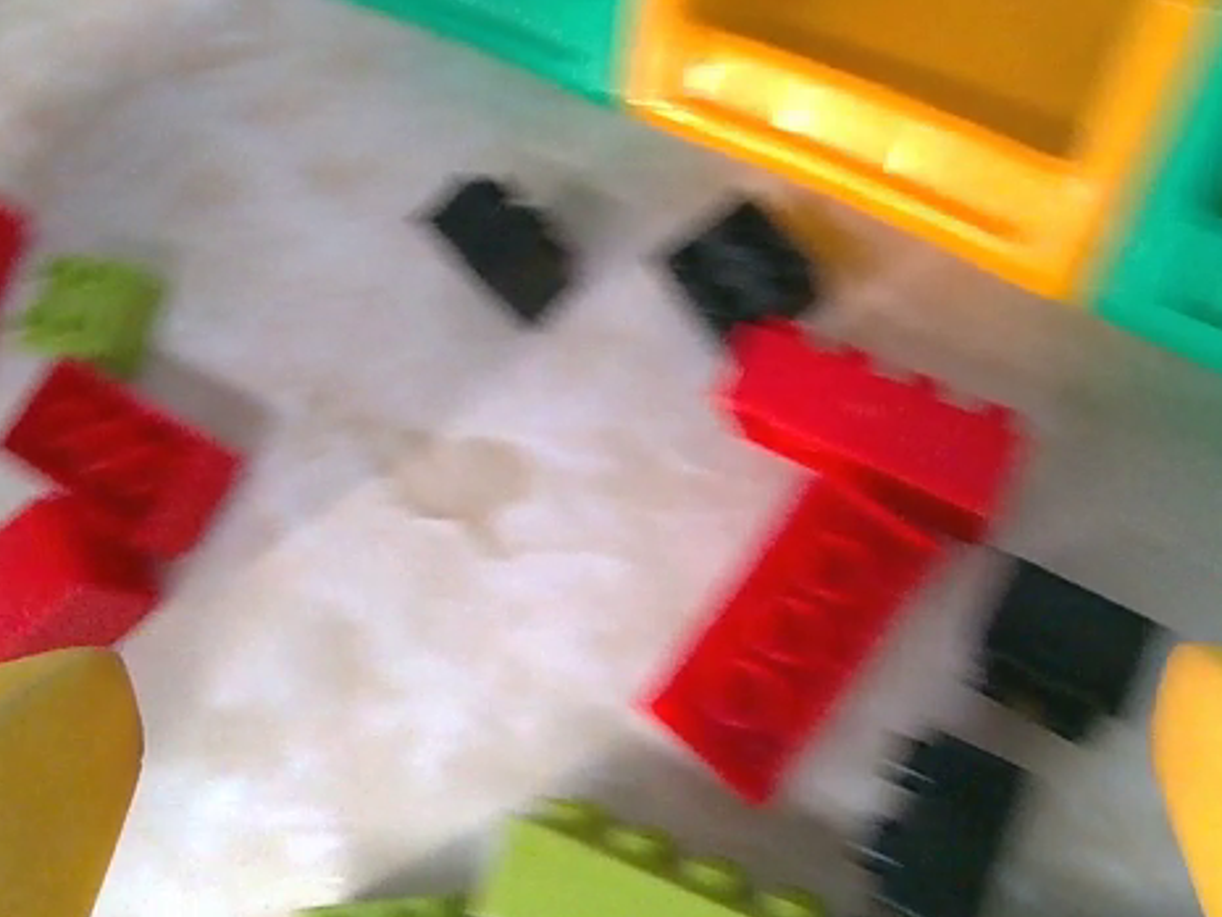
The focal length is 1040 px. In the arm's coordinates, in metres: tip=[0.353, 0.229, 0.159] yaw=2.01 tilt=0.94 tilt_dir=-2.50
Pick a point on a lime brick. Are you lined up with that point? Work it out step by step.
Lime brick: at (616, 886)
Spot straight below the gripper: (829, 770)
Gap right in the picture ≈ -0.038 m
Gap up in the picture ≈ -0.021 m
Picture right, in the arm's axes = (cos(yaw), sin(yaw)) = (cos(2.01), sin(2.01)) = (-0.425, 0.905)
Picture up, in the arm's axes = (-sin(yaw), cos(yaw)) = (-0.905, -0.425)
Move = gap right × picture right + gap up × picture up = -0.038 × (-0.425, 0.905) + (-0.021) × (-0.905, -0.425) = (0.035, -0.025) m
Target = tip + move = (0.353, 0.229) + (0.035, -0.025) = (0.388, 0.204) m
Length of the move = √(0.035² + (-0.025)²) = 0.043 m
Lined up (within 0.02 m)? 0.043 ≥ 0.02, so no
